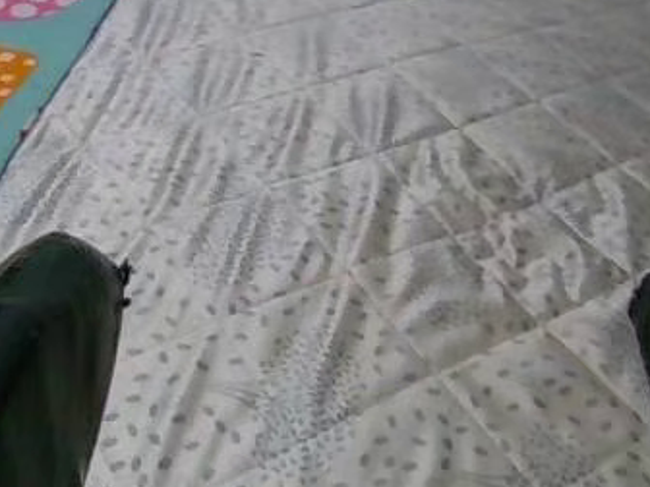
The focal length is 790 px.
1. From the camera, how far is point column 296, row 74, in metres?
Somewhere near 0.677 m.
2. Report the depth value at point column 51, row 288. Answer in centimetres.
8.0 cm or so.
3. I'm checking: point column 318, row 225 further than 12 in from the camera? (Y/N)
Y
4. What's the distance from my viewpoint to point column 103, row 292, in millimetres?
Roughly 93 mm from the viewpoint.
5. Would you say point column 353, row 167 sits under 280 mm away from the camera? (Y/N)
N
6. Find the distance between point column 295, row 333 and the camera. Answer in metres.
I'd say 0.489 m.
